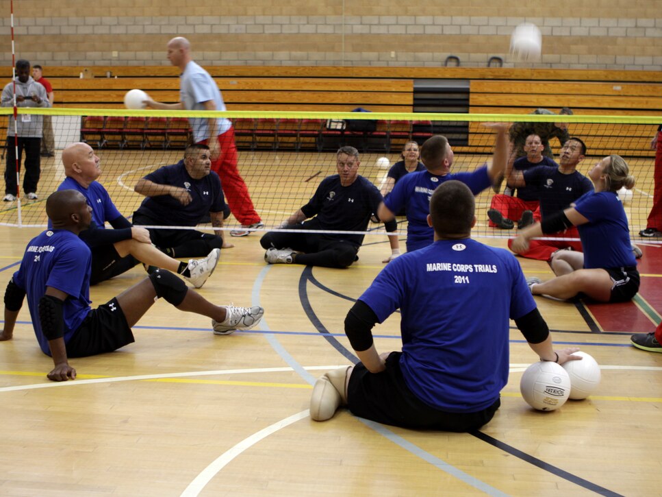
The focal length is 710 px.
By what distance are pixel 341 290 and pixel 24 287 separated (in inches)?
120

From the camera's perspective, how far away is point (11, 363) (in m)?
4.91

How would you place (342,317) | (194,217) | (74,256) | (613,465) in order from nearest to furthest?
(613,465) < (74,256) < (342,317) < (194,217)

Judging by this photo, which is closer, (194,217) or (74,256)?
(74,256)

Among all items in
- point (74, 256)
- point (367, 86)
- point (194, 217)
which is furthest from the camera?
point (367, 86)

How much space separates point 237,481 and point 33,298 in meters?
2.08

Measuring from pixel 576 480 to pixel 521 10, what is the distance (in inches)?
714

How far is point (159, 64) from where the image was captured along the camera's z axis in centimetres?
2056

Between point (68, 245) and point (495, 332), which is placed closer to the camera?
point (495, 332)

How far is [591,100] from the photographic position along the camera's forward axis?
1881cm

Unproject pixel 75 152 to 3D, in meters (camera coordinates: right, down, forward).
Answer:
(-2.24, -0.84, 6.20)

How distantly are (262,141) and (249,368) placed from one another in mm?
14462

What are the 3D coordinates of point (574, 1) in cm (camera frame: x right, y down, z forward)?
(658, -669, 1918)

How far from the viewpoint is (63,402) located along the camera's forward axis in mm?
4284

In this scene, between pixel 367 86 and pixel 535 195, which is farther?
pixel 367 86

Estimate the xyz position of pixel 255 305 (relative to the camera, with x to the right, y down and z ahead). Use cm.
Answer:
(-67, 51, 633)

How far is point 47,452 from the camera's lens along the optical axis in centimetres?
367

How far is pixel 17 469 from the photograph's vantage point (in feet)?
11.5

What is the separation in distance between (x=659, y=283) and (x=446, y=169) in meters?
2.79

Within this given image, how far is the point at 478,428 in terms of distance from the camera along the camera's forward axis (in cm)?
396

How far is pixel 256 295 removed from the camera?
667cm

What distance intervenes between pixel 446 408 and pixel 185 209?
5.06 meters

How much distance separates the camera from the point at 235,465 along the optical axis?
3.56 meters
